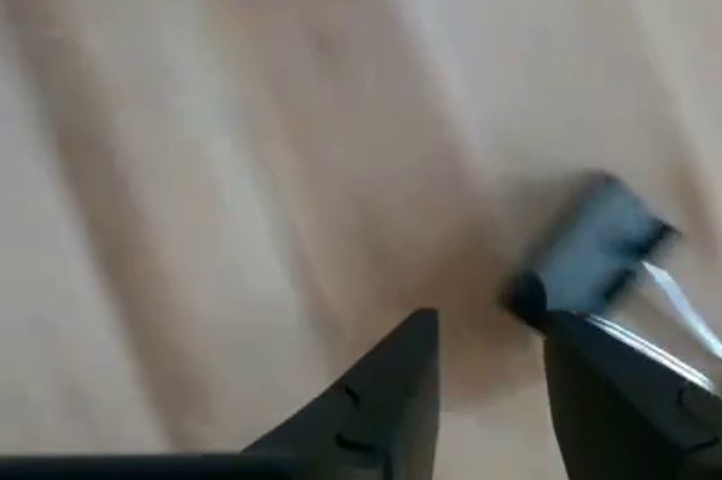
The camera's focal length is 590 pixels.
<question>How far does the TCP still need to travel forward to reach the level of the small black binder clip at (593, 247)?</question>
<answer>roughly 10 mm</answer>
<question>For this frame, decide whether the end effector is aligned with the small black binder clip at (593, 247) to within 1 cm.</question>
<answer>nope</answer>
